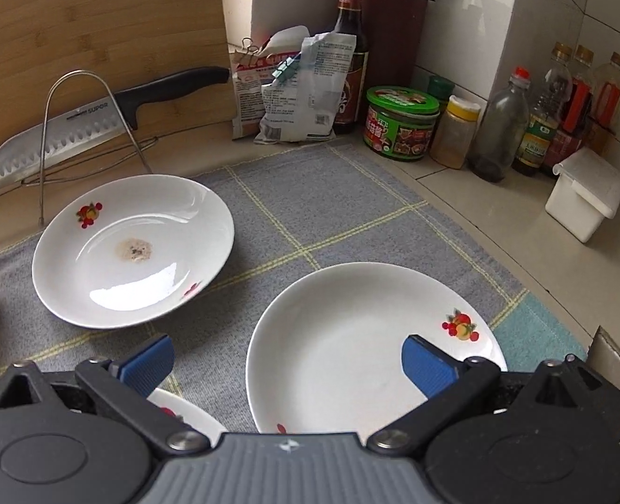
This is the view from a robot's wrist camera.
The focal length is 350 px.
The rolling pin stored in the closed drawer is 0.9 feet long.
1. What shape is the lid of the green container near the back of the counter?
Round
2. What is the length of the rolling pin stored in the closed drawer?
The rolling pin is 0.9 feet long.
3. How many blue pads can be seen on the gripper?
There are two blue pads.
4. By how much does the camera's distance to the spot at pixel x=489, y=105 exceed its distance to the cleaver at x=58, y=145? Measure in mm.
Around 134 millimetres deeper.
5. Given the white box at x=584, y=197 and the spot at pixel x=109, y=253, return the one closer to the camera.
The spot at pixel x=109, y=253, it seems.
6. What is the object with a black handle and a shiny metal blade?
A knife
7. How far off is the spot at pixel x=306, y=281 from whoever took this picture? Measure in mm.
The camera is 251 millimetres from the spot at pixel x=306, y=281.
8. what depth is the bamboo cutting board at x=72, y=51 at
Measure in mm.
I'd estimate 259 millimetres.
